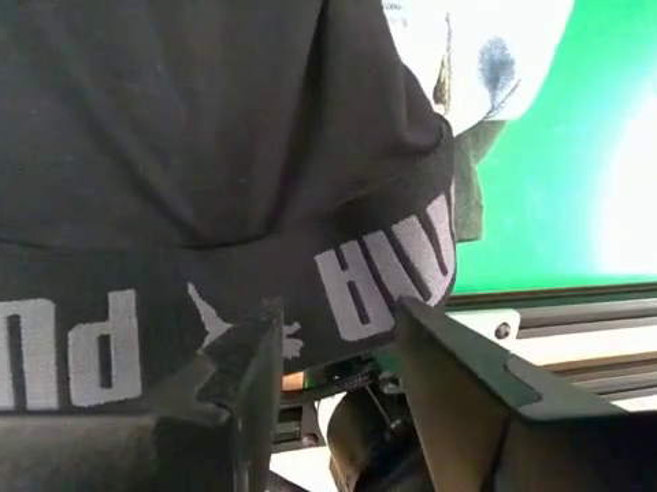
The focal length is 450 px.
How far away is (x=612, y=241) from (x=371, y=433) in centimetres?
19.2

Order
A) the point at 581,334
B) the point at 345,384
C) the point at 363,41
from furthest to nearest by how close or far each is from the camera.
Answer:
the point at 581,334 > the point at 345,384 > the point at 363,41

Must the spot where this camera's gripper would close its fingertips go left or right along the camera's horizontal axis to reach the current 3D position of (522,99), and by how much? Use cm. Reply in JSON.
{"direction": "right", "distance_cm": 6.2}

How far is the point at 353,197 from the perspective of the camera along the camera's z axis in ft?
0.45

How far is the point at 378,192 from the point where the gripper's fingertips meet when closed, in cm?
4.5

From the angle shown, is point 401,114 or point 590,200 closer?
point 401,114

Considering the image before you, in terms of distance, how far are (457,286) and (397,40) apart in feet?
0.48

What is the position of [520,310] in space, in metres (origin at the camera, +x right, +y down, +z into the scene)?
(0.104, 0.035, 0.250)

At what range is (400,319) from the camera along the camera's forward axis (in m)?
0.11

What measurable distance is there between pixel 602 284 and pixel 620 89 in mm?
113

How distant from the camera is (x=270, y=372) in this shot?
8.1cm

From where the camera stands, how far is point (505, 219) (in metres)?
0.24

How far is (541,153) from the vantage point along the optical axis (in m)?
0.23

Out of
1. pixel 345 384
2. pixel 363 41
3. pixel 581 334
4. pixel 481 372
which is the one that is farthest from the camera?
pixel 581 334

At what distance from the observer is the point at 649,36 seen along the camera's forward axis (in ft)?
0.75

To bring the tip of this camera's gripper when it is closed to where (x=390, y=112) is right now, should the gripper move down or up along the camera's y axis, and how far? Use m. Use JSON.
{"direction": "up", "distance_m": 0.058}

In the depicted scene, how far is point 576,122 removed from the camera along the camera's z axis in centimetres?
23.2

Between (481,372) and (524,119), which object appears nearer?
(481,372)

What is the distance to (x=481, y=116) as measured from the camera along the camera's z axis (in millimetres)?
156

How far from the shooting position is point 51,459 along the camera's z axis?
0.116 feet

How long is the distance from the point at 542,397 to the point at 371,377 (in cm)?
12.8

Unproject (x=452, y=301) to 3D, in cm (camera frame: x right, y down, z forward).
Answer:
(6.7, 3.0, 24.6)

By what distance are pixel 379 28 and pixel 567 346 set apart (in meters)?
0.23

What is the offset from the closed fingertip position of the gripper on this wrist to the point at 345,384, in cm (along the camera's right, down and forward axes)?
(0.4, 4.2, 8.5)

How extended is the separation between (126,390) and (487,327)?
0.18 metres

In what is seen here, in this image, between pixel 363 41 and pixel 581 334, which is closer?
pixel 363 41

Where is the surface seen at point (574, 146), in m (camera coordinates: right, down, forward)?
(0.126, -0.051, 0.237)
